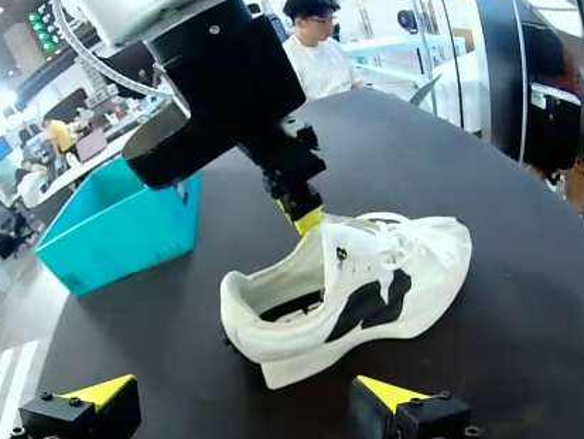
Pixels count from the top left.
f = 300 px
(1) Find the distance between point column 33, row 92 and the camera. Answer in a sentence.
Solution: Point column 33, row 92 appears at a camera distance of 437.4 cm.
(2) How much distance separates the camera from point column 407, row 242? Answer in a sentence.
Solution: The camera is separated from point column 407, row 242 by 26.9 cm.
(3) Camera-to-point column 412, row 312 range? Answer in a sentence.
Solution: In this image, the depth of point column 412, row 312 is roughly 26.5 cm.
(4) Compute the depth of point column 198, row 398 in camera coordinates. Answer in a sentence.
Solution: Seen from the camera, point column 198, row 398 lies at a depth of 27.3 cm.
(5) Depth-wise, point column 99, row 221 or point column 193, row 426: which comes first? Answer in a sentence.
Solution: Of point column 99, row 221 and point column 193, row 426, the one in front from the camera's view is point column 193, row 426.
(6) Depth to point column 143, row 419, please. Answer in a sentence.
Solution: Seen from the camera, point column 143, row 419 lies at a depth of 25.7 cm.
